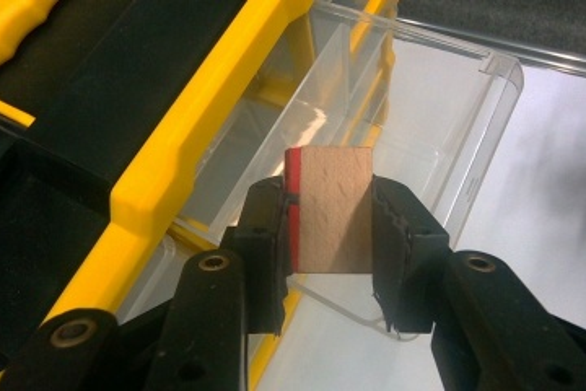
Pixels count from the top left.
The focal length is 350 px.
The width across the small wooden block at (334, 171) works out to 1.7 cm.
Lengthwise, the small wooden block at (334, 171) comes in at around 3.1 cm.
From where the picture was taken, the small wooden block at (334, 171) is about 8.6 cm away.
